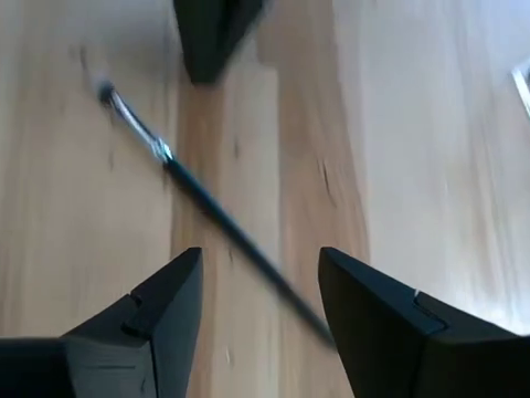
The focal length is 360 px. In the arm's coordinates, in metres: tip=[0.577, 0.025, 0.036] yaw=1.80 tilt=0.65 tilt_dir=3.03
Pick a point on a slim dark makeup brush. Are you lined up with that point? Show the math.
Slim dark makeup brush: at (203, 199)
Where the gripper would land if it went straight down: (240, 265)
Gap right in the picture ≈ -0.015 m
Gap up in the picture ≈ 0.024 m
Picture right, in the arm's axes = (cos(yaw), sin(yaw)) = (cos(1.80), sin(1.80)) = (-0.227, 0.974)
Picture up, in the arm's axes = (-sin(yaw), cos(yaw)) = (-0.974, -0.227)
Move = gap right * picture right + gap up * picture up = -0.015 * (-0.227, 0.974) + 0.024 * (-0.974, -0.227) = (-0.020, -0.020) m
Goal = tip + move = (0.577, 0.025) + (-0.020, -0.020) = (0.557, 0.005) m
Distance to move = sqrt((-0.020)^2 + (-0.020)^2) = 0.028 m
Lined up (within 0.02 m)? 0.028 >= 0.02, so no
